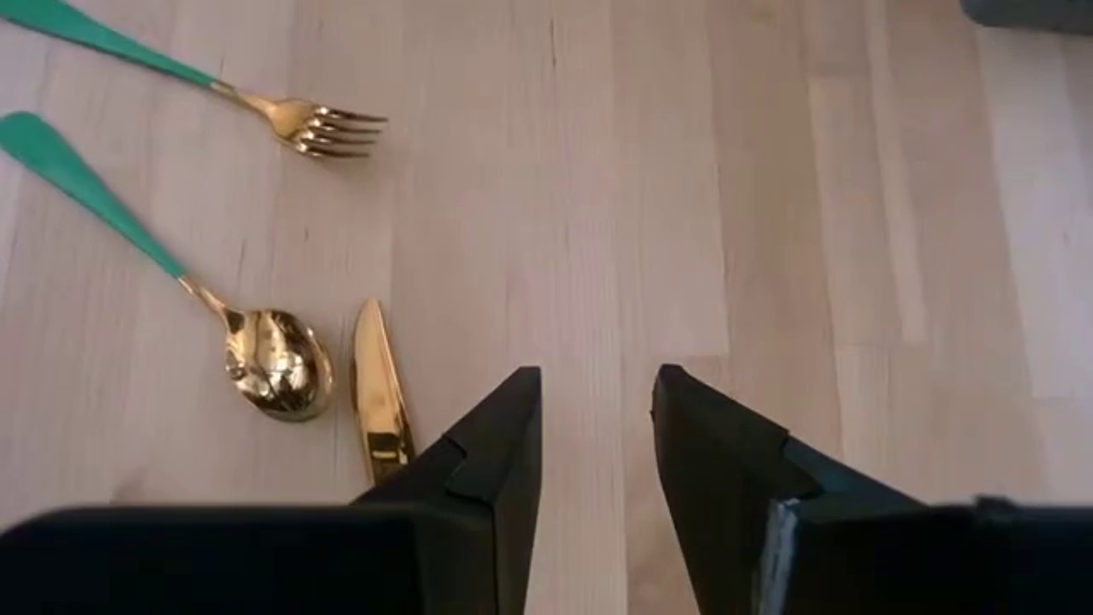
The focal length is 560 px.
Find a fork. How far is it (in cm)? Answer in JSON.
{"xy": [309, 123], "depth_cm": 22.7}
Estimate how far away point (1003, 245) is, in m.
0.257
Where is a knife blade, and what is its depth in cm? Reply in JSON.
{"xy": [379, 410], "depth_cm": 20.9}
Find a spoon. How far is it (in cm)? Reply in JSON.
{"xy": [275, 366], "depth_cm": 19.5}
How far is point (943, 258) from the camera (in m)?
0.252
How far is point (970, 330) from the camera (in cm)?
24.7
